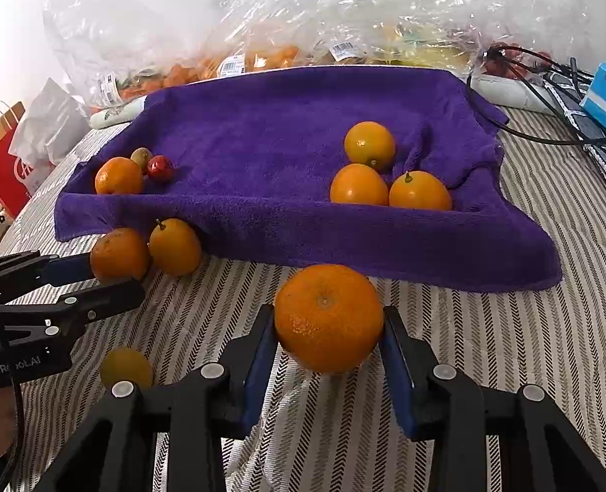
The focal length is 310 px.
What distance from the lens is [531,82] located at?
0.219 m

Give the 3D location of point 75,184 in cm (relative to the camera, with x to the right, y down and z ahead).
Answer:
(-21.6, -5.4, 22.4)

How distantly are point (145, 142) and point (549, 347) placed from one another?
0.382 metres

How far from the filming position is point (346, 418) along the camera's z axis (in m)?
0.112

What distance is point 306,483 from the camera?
95 mm

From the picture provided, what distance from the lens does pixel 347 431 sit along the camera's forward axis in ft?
0.355

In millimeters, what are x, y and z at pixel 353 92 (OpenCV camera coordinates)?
(47, -150, 270)

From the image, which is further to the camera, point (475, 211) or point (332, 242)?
point (332, 242)

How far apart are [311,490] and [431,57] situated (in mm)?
349

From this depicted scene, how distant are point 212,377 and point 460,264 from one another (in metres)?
0.116

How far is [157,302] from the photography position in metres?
0.169

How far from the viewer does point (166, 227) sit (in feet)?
0.528

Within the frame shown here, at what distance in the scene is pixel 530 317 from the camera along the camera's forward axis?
118mm

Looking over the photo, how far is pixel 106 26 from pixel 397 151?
0.449 meters

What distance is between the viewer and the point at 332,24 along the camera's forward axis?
308mm

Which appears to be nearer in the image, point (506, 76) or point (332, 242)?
point (332, 242)

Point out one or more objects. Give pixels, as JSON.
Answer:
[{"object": "red paper bag", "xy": [5, 166]}]

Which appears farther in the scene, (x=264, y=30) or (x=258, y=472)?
(x=264, y=30)
